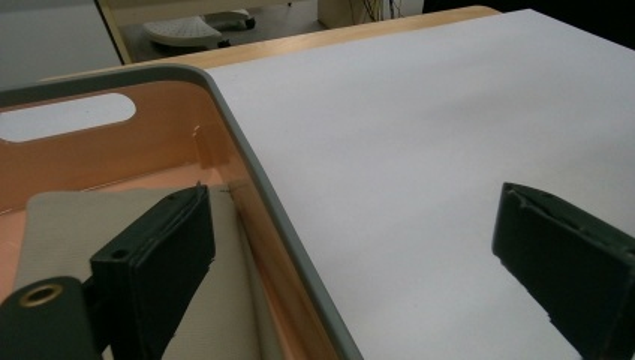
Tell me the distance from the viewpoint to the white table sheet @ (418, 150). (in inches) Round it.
12 in.
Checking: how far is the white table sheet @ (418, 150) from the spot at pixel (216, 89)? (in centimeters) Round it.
19 cm.
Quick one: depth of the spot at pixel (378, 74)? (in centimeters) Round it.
41 cm.
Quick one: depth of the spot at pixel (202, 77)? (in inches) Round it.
9 in.
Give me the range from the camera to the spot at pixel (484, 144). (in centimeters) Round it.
32 cm.
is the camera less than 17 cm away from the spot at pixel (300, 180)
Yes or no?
No.
